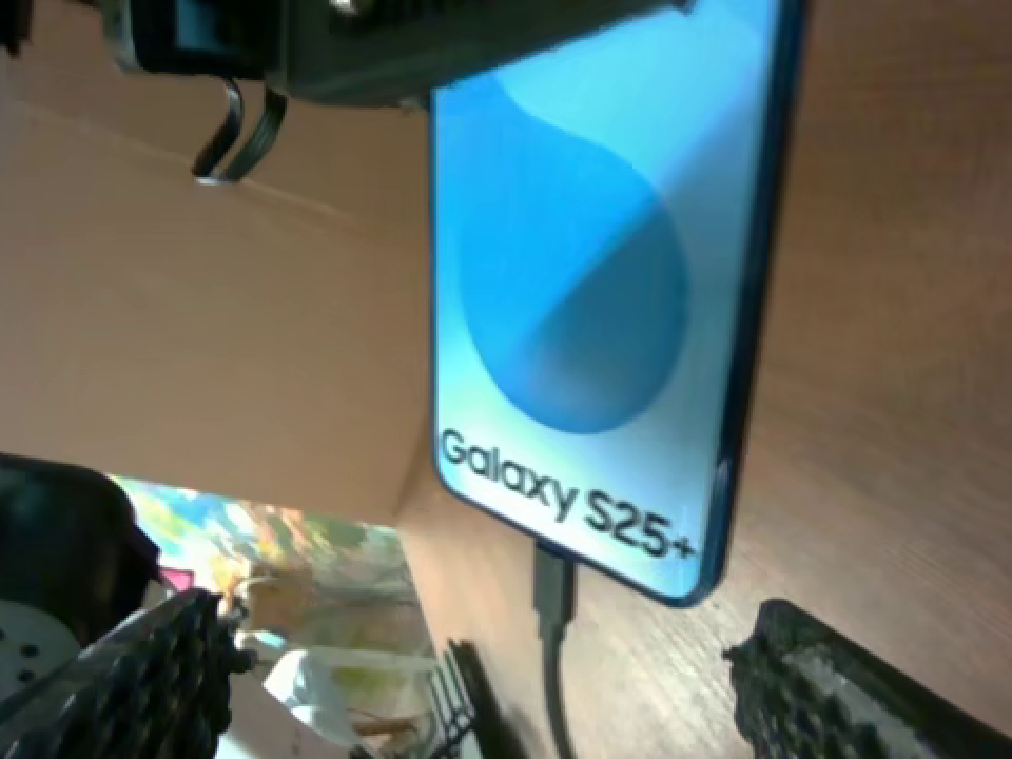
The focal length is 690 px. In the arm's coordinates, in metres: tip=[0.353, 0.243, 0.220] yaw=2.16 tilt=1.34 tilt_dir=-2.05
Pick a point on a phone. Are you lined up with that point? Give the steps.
Phone: at (608, 144)
Going straight down, the gripper lands: right of the image
Offset right in the image ~ 0.028 m (as if seen from straight overhead; perspective puts the point's pixel left of the landing spot)
Offset up in the image ~ 0.078 m
Image right, in the arm's axes = (cos(yaw), sin(yaw)) = (cos(2.16), sin(2.16)) = (-0.556, 0.831)
Image up, in the arm's axes = (-sin(yaw), cos(yaw)) = (-0.831, -0.556)
Move = offset right * image right + offset up * image up = 0.028 * (-0.556, 0.831) + 0.078 * (-0.831, -0.556) = (-0.080, -0.020) m
New position = tip + move = (0.353, 0.243) + (-0.080, -0.020) = (0.273, 0.223) m
Length of the move = sqrt((-0.080)**2 + (-0.020)**2) = 0.082 m
Lined up (within 0.02 m)? 0.082 >= 0.02, so no
